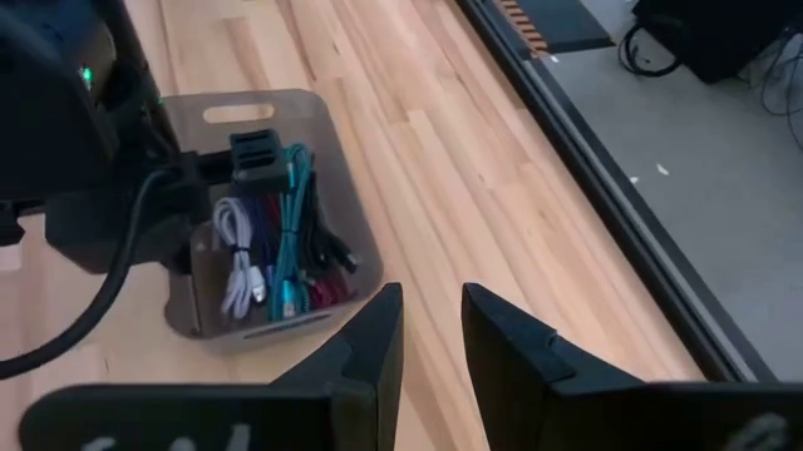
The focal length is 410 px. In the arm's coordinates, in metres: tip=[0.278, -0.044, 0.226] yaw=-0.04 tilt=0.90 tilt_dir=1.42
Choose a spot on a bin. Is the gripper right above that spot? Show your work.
Bin: at (215, 113)
Going straight down, the gripper lands at: (367, 410)
Offset right in the image ≈ -0.171 m
Offset up in the image ≈ 0.281 m
Image right, in the arm's axes = (cos(yaw), sin(yaw)) = (cos(-0.04), sin(-0.04)) = (0.999, -0.040)
Image up, in the arm's axes = (-sin(yaw), cos(yaw)) = (0.040, 0.999)
Move = offset right × image right + offset up × image up = -0.171 × (0.999, -0.040) + 0.281 × (0.040, 0.999) = (-0.160, 0.288) m
Target = tip + move = (0.278, -0.044) + (-0.160, 0.288) = (0.118, 0.244) m
Length of the move = √((-0.160)² + 0.288²) = 0.329 m
Lined up (within 0.02 m)? 0.329 ≥ 0.02, so no
